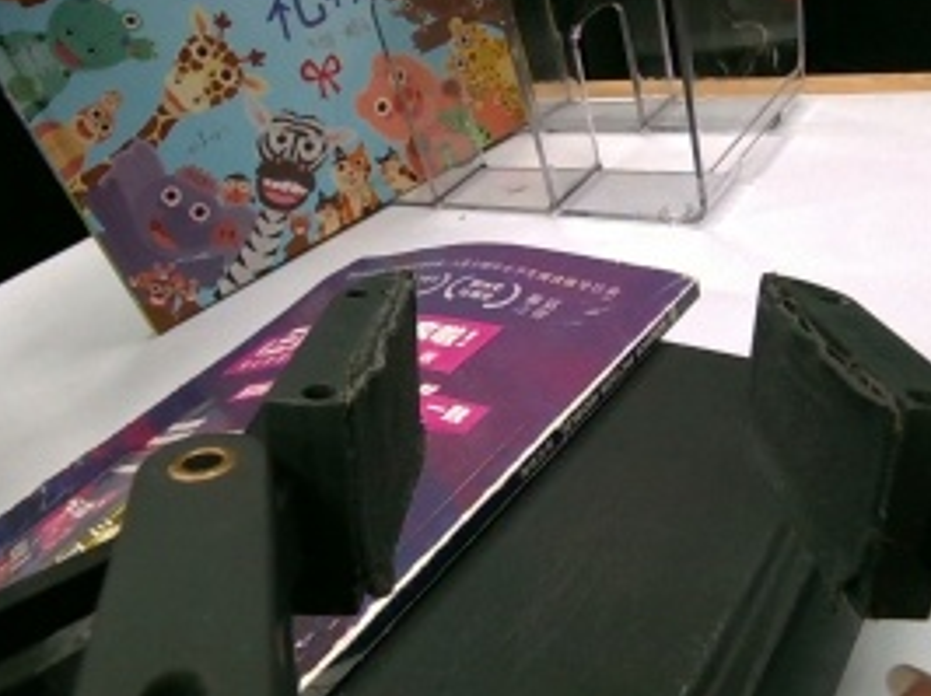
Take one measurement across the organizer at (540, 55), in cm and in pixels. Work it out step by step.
Physical size ≈ 22.5 cm
Opposite edges: (390, 55), (803, 55)
Size in pixels = 803 - 390 = 413 px
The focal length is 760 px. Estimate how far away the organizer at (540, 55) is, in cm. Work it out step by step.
Distance = focal length · physical size / size in pixels = 760 · 22.5 / 413 = 41.4 cm
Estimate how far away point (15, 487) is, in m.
0.298
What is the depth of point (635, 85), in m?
0.436
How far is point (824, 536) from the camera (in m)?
0.085
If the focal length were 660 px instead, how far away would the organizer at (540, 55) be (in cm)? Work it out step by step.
Distance = focal length · physical size / size in pixels = 660 · 22.5 / 413 = 36.0 cm
